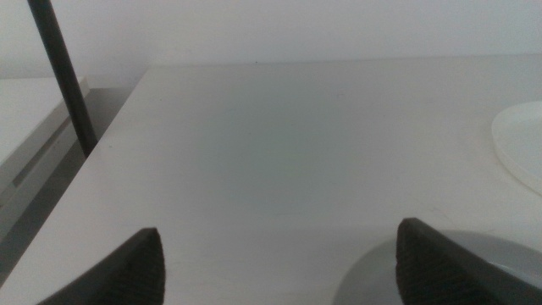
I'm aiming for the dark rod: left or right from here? Left
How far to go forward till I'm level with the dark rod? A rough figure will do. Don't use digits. Thirty-two centimetres
